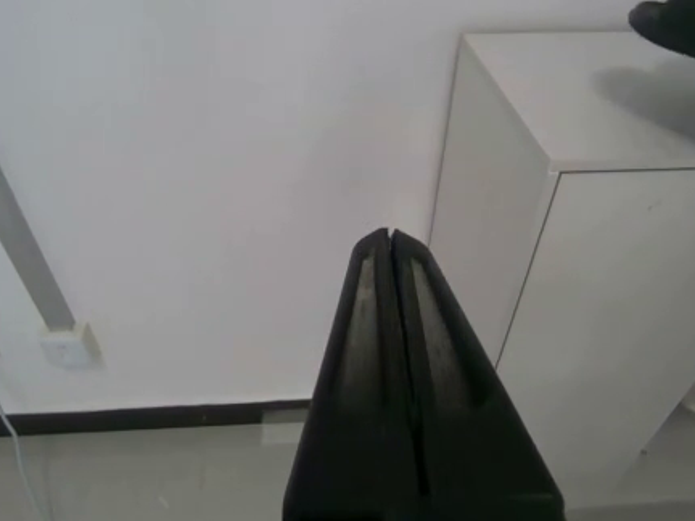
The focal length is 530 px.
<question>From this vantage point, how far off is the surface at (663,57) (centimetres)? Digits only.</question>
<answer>56.8</answer>
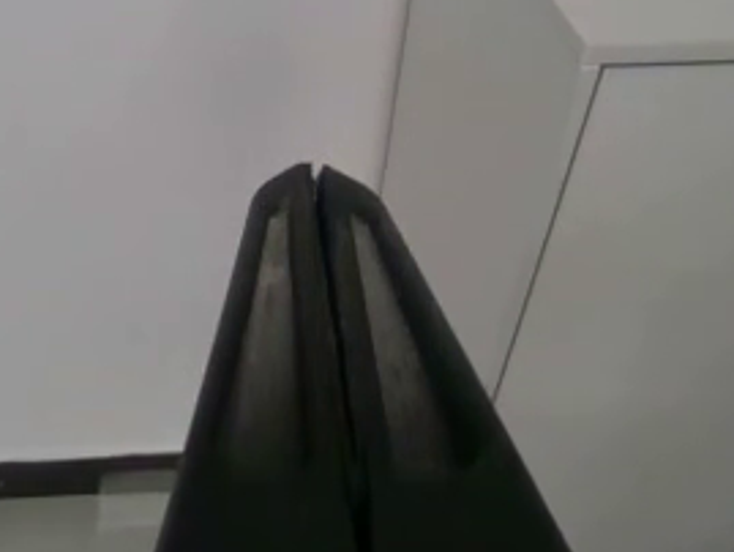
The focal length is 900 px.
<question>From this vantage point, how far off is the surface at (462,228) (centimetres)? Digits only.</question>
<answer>61.1</answer>
